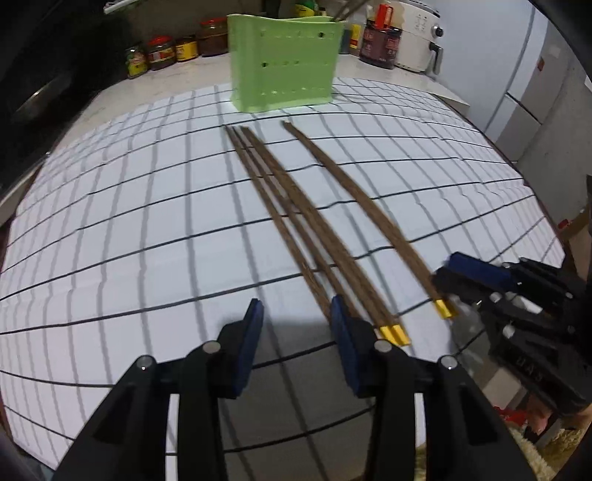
> What is the depth value of the spot at (342, 108)? Give it in m. Format: JSON
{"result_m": 0.265}
> Could you work out the distance between the spot at (342, 108) and the spot at (352, 264)? Give it in m. Format: JSON
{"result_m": 0.236}
> Is the spot at (302, 281) set back farther from the camera than the spot at (293, 78)? Format: JSON
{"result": false}
> From this vantage point, how far off is the spot at (148, 217)? Give it in m. Format: JSON
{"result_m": 0.158}
> between the spot at (332, 378) and the spot at (352, 264) which is further from camera
Format: JSON
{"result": "spot at (352, 264)"}
> Work out how far the spot at (272, 190) is from the camera's viewpoint. Give it in m. Format: JSON
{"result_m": 0.177}
